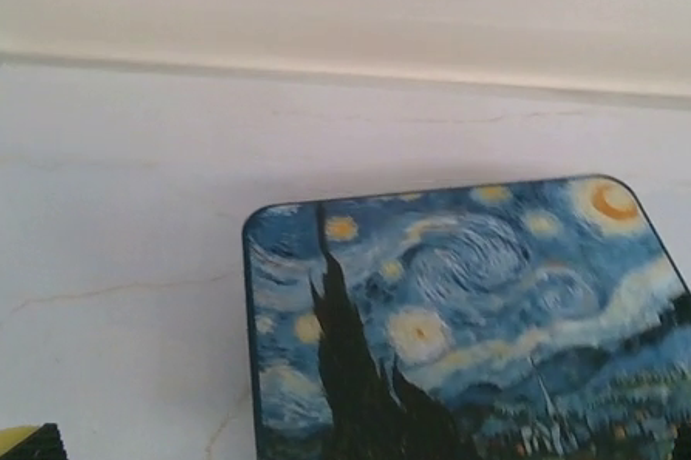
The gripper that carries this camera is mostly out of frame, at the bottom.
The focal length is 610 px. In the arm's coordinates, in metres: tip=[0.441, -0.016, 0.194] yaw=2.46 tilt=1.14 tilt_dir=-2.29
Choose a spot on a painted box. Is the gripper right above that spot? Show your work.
Painted box: pixel (470, 352)
Spot straight below the gripper: below the picture
Error right in the picture ≈ 0.046 m
Error up in the picture ≈ 0.072 m
Picture right, in the arm's axes = (cos(yaw), sin(yaw)) = (cos(2.46), sin(2.46)) = (-0.777, 0.630)
Picture up, in the arm's axes = (-sin(yaw), cos(yaw)) = (-0.630, -0.777)
Move = error right × picture right + error up × picture up = 0.046 × (-0.777, 0.630) + 0.072 × (-0.630, -0.777) = (-0.081, -0.027) m
New position = tip + move = (0.441, -0.016) + (-0.081, -0.027) = (0.360, -0.043) m
Length of the move = √((-0.081)² + (-0.027)²) = 0.085 m
Lined up (within 0.02 m)? 0.085 ≥ 0.02, so no
